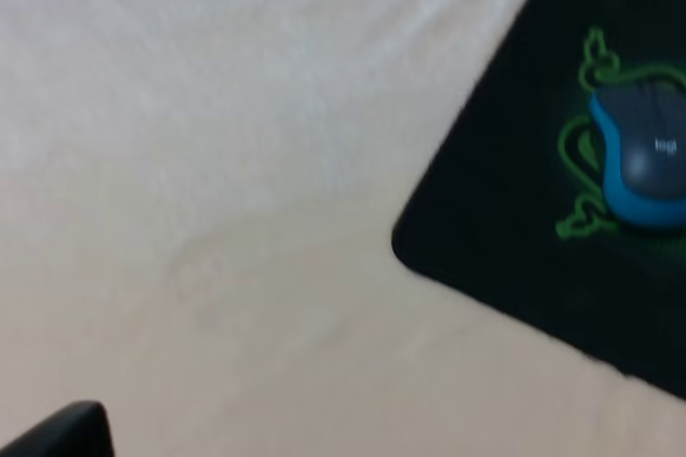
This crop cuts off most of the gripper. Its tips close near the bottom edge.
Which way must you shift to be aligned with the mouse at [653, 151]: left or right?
Right, no doubt.
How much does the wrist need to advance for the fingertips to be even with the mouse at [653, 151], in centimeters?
25.8 cm.
